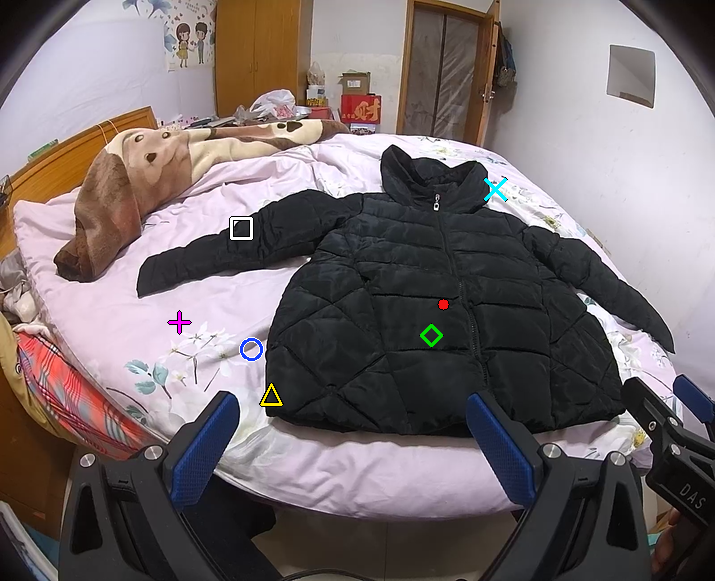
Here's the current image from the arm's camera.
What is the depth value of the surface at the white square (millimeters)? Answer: 489
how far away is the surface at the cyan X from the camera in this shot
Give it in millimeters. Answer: 722
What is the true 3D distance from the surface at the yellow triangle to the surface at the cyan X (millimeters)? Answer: 847
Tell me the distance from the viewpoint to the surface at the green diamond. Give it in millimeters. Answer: 325
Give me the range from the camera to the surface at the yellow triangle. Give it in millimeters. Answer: 252
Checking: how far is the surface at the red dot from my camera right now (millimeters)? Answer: 356
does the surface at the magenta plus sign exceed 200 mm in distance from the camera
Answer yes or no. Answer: Yes.
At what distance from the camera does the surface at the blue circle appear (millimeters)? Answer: 323
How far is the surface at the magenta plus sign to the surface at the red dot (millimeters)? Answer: 382
